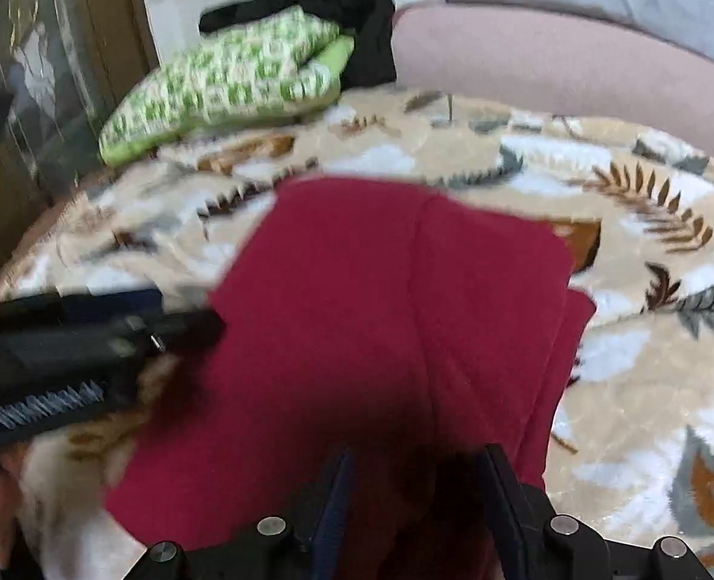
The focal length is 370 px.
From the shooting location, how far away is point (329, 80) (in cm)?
51.1

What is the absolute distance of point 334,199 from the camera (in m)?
0.24

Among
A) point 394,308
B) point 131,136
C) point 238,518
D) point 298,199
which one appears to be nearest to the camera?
point 238,518

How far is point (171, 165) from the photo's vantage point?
56.5 centimetres

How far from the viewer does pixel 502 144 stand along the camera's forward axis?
1.235 ft

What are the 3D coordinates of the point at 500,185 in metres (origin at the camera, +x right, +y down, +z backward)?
(0.137, -0.109, -0.344)

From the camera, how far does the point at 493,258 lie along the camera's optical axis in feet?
0.60

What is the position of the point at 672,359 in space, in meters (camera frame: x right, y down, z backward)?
(0.198, 0.035, -0.173)

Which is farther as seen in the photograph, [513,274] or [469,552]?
[513,274]

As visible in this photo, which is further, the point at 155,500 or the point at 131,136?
the point at 131,136

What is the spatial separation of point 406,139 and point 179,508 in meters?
0.42

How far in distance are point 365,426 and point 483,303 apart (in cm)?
7.7

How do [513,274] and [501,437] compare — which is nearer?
[501,437]

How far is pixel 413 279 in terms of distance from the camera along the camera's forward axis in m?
0.18

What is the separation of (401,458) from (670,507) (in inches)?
5.66

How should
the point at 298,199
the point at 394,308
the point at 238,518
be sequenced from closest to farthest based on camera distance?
1. the point at 238,518
2. the point at 394,308
3. the point at 298,199

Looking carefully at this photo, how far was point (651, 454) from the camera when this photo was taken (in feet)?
0.44

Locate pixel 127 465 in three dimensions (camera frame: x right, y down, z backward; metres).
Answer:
(-0.120, 0.079, -0.148)

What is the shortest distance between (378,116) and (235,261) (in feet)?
1.40

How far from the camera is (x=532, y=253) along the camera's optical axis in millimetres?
184

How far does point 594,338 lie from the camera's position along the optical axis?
7.87 inches

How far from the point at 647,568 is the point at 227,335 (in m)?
0.19

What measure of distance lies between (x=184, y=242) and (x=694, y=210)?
547 mm
